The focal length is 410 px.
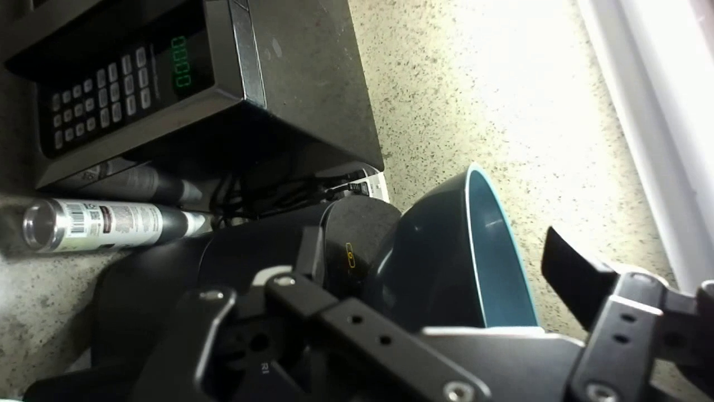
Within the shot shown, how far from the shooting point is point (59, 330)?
40.7 centimetres

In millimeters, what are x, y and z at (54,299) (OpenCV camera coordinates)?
(-306, 98, 411)

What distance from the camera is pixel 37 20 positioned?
342 millimetres

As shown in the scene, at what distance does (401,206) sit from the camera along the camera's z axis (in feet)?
2.014

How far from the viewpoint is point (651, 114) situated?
491mm

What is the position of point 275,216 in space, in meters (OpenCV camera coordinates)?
(-0.085, 0.015, 0.416)

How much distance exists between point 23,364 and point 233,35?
0.351m

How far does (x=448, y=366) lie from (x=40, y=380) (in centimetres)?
41.1

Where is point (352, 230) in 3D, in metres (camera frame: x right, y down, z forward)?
(-0.007, 0.027, 0.392)

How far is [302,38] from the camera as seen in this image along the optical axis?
0.431 meters

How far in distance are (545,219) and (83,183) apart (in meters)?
0.530

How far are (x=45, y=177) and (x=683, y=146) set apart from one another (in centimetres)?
66.8

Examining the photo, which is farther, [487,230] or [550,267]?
[487,230]

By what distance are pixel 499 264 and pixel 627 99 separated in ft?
0.958

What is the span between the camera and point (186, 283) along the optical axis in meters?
0.389

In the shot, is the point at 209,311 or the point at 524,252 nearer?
the point at 209,311

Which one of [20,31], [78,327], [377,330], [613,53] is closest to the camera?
[377,330]

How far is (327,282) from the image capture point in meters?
0.331

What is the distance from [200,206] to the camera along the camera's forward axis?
59.3 centimetres

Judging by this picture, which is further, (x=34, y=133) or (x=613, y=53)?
(x=613, y=53)

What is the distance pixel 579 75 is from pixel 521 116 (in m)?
0.087

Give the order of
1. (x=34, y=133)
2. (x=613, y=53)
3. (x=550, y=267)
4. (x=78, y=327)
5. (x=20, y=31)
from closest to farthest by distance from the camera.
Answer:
(x=550, y=267), (x=20, y=31), (x=34, y=133), (x=78, y=327), (x=613, y=53)

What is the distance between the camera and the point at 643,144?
0.494 meters
